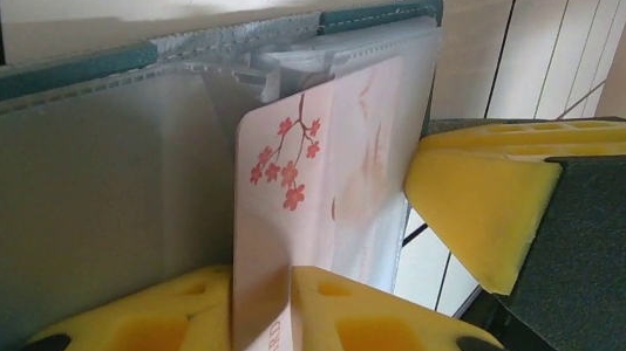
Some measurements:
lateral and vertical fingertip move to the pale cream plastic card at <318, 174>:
1.0 cm right, 2.2 cm up
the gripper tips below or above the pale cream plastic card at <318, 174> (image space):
below
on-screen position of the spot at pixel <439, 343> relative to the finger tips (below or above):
below
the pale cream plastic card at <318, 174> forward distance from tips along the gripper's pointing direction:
0.7 cm
